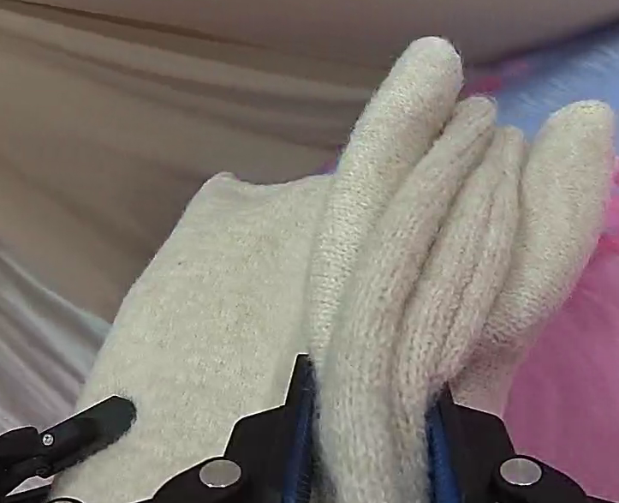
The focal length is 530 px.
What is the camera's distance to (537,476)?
7.3 cm

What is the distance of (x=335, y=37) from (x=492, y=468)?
528 mm

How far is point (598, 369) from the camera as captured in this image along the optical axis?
1.088ft

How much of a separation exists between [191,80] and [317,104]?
0.540 feet

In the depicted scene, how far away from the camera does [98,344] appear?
94.0cm

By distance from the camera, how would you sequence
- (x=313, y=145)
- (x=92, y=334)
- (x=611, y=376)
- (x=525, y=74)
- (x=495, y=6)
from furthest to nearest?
(x=92, y=334) → (x=313, y=145) → (x=525, y=74) → (x=495, y=6) → (x=611, y=376)

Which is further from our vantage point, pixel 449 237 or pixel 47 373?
pixel 47 373

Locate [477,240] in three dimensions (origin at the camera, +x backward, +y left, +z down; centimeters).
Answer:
(-11.8, -3.9, -0.3)

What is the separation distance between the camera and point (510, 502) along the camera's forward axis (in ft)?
0.232

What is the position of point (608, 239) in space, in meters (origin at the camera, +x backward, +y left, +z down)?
(-0.376, -0.237, -0.009)

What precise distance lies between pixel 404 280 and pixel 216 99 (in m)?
0.622

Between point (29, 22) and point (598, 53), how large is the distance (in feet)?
2.200

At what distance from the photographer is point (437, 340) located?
107mm

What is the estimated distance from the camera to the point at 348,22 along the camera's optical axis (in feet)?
1.661

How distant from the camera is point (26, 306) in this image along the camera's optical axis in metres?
0.866

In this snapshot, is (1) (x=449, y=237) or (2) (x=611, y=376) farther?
(2) (x=611, y=376)

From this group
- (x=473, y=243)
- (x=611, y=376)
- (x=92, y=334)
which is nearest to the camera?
(x=473, y=243)

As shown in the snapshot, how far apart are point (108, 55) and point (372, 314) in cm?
61.4

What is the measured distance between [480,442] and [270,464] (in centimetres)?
3.7

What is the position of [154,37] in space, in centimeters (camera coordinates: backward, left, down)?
(-56.8, 18.5, -24.7)

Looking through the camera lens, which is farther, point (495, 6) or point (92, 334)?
point (92, 334)

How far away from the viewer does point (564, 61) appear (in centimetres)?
51.4

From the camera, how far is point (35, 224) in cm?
83.5
